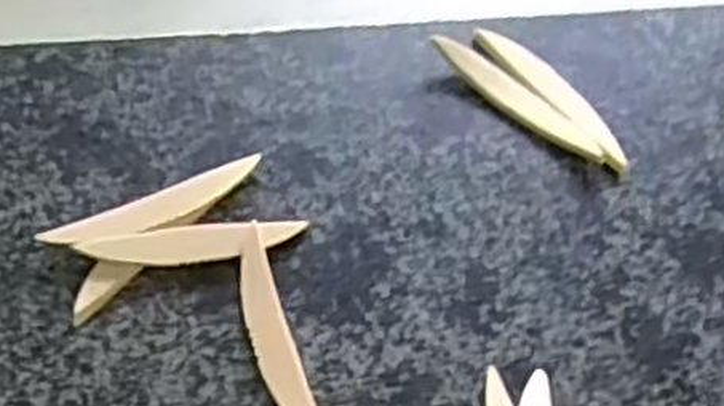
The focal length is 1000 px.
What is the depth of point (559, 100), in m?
0.387
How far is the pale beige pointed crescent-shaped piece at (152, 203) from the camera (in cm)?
36.3
